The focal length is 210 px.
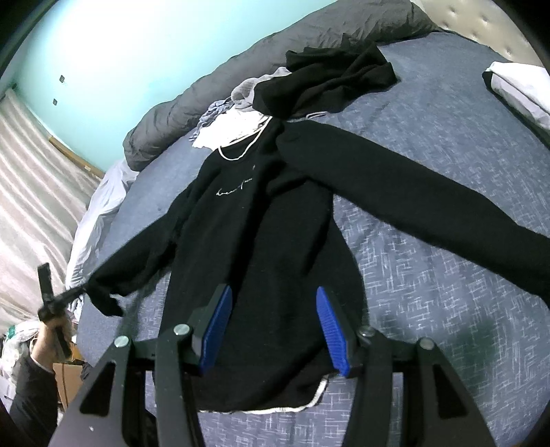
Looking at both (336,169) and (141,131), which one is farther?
(141,131)

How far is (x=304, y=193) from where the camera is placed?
0.310 m

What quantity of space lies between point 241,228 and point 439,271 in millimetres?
270

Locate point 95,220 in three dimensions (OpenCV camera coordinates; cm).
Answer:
(-102.9, -8.7, 88.2)

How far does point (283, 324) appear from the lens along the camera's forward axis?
225mm

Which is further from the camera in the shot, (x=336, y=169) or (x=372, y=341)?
(x=336, y=169)

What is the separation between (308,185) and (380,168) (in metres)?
0.113

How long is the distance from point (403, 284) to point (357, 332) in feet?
0.512

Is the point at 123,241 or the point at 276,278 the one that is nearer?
the point at 276,278

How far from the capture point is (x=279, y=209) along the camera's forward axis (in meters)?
0.325

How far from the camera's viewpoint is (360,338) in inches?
2.83

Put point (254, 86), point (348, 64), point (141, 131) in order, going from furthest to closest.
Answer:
point (141, 131)
point (254, 86)
point (348, 64)

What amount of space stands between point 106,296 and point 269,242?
42.0 centimetres

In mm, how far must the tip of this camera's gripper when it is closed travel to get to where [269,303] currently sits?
132

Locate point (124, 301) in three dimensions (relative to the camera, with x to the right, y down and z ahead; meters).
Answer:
(-0.426, 0.185, 0.467)

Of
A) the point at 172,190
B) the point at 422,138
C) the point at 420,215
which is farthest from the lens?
the point at 172,190

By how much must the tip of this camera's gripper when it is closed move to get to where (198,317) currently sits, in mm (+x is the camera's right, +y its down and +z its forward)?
(-35, 0, -45)

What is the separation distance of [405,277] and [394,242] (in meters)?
0.047

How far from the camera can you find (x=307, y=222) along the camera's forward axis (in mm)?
283

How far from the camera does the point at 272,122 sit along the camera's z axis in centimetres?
43.0

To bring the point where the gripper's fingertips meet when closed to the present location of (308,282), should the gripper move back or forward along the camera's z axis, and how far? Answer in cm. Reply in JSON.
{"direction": "forward", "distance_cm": 11.9}

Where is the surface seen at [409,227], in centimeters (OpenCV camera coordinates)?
(15.4, -0.9, 20.5)

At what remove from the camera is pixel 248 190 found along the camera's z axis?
1.127 ft

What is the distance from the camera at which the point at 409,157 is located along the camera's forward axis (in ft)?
0.853

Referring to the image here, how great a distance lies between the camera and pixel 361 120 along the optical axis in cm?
35.2

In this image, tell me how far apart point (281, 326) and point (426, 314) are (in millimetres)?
158

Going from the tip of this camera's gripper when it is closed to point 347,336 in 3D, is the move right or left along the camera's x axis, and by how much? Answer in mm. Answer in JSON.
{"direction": "right", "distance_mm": 27}
